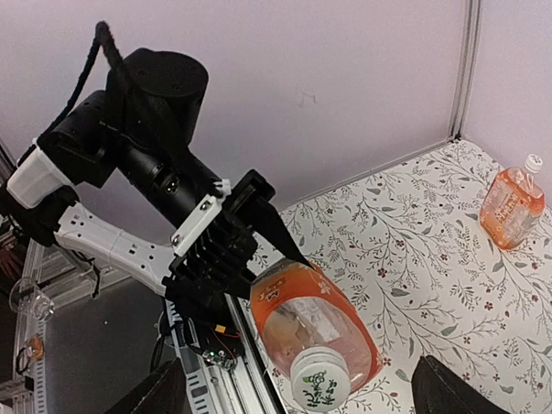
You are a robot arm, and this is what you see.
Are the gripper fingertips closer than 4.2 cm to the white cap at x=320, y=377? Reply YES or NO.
NO
